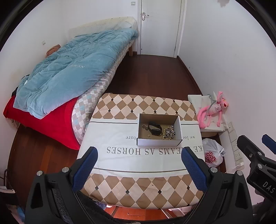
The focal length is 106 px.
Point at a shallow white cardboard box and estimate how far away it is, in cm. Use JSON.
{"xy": [159, 142], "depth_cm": 40.4}
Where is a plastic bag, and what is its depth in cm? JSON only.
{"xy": [213, 153], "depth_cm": 66.6}
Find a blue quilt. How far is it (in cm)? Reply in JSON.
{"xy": [72, 72], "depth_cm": 50.4}
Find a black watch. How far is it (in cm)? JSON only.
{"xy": [155, 128], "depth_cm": 49.0}
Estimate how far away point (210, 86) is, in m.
1.012
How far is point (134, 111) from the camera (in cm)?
55.4
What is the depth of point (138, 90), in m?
1.359
